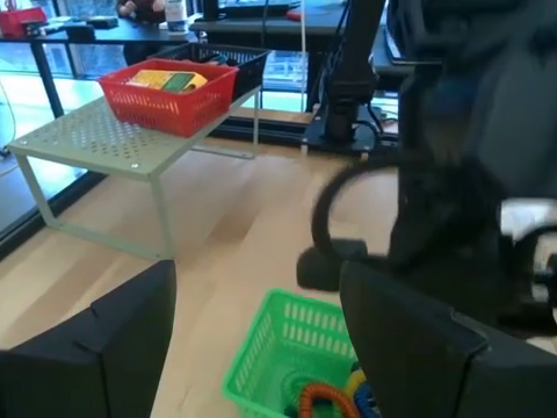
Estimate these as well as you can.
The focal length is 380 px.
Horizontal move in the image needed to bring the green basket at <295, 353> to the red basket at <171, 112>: left.
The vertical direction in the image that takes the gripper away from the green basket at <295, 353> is up.
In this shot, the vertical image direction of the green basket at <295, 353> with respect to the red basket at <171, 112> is down.
